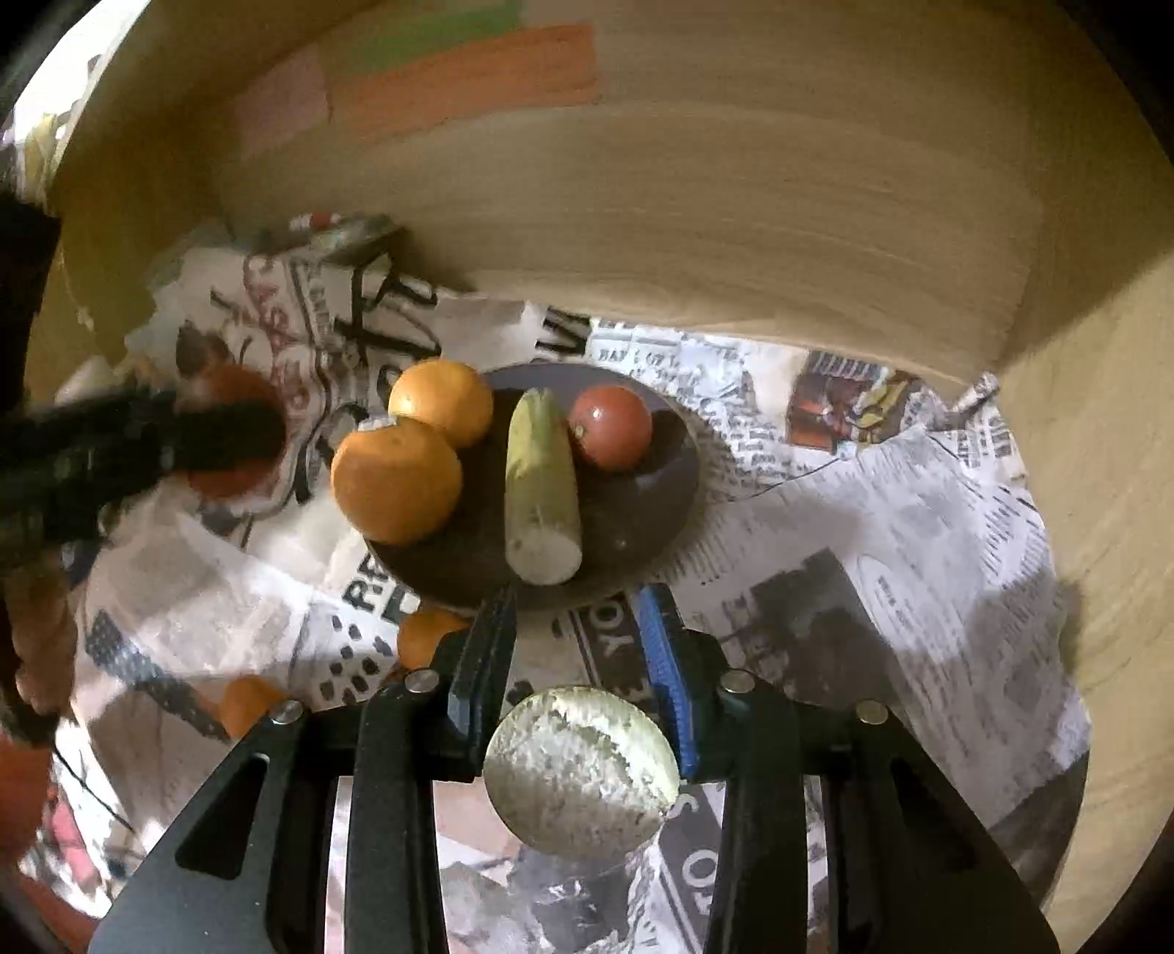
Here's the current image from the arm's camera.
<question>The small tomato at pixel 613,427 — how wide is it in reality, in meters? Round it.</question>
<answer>0.04 m</answer>
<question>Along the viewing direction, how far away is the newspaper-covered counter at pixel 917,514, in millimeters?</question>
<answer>227 mm</answer>
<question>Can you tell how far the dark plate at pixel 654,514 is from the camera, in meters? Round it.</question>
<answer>0.23 m</answer>
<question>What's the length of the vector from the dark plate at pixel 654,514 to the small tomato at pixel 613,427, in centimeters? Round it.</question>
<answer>5 cm</answer>
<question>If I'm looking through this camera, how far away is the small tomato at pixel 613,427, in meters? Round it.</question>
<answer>0.23 m</answer>
